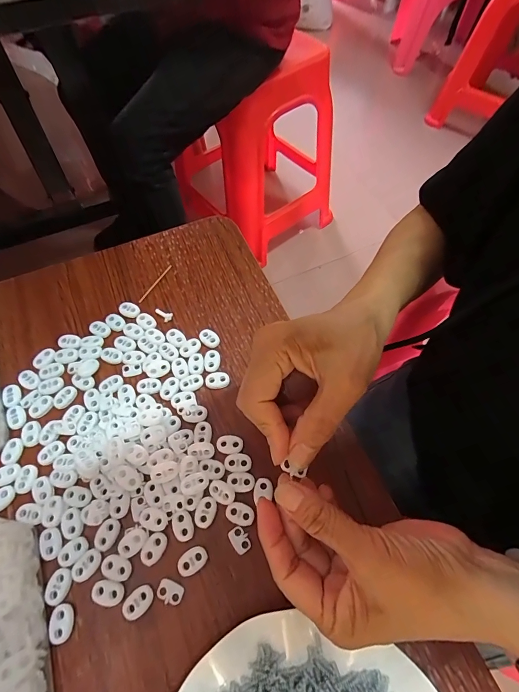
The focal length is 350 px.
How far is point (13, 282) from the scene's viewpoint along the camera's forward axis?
1.289 feet

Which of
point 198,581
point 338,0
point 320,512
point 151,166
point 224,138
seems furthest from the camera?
point 338,0

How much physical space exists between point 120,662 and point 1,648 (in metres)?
0.076

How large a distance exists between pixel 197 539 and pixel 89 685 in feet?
0.362

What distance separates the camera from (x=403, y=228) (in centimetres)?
35.5

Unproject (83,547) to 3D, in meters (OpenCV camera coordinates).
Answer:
(-0.136, 0.155, 0.269)

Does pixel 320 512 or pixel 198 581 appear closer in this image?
pixel 320 512

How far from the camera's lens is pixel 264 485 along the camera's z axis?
28.7 centimetres

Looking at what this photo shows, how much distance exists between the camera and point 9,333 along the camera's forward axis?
0.362 m

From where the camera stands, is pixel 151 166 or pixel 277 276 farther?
pixel 277 276

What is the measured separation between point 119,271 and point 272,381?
280mm

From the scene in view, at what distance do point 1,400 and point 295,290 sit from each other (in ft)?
2.716

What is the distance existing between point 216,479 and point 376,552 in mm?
147

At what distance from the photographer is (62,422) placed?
0.310 metres

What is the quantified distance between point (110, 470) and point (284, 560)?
0.539 feet

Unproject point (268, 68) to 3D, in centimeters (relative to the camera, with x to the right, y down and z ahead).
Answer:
(1.8, -55.2, 69.4)

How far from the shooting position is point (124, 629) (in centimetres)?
24.7

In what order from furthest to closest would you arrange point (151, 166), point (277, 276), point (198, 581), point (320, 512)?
point (277, 276) → point (151, 166) → point (198, 581) → point (320, 512)

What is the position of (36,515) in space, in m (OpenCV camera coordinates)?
(-0.178, 0.135, 0.278)

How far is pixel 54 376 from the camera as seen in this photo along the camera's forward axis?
13.18 inches

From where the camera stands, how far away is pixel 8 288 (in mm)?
391

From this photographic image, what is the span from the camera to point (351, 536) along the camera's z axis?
0.613ft

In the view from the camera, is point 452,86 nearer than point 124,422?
No
